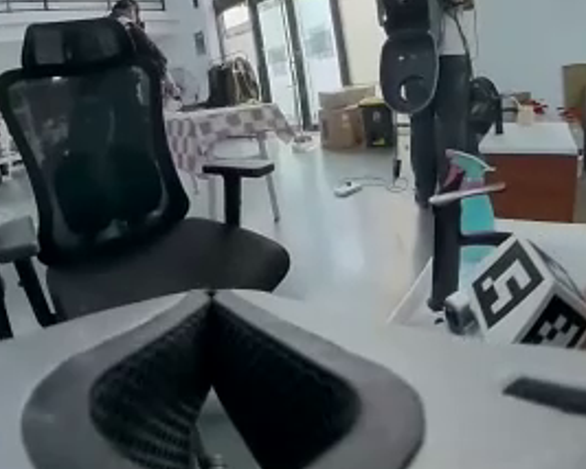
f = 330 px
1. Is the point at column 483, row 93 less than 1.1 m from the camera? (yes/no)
No
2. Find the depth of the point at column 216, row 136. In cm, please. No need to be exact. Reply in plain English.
The camera sees the point at column 216, row 136 at a depth of 159 cm.
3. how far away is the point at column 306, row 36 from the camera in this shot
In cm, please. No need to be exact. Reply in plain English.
The z-distance from the camera to the point at column 306, row 36 is 443 cm.
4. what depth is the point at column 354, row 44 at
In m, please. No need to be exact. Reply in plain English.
The depth of the point at column 354, row 44 is 4.18 m.
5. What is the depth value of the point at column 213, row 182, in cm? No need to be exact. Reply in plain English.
The distance between the lens and the point at column 213, row 182 is 178 cm.
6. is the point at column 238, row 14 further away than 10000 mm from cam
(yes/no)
No
